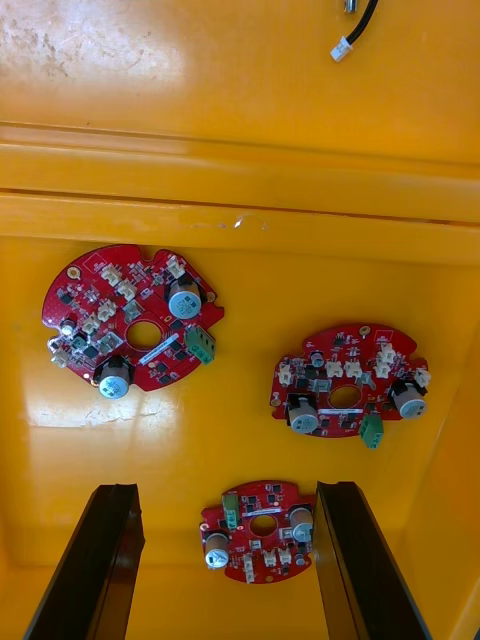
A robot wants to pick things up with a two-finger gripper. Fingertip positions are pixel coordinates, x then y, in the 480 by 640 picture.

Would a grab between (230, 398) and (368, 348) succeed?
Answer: No

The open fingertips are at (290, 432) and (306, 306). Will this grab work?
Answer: Yes

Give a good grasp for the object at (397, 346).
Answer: [[292, 328], [429, 365]]

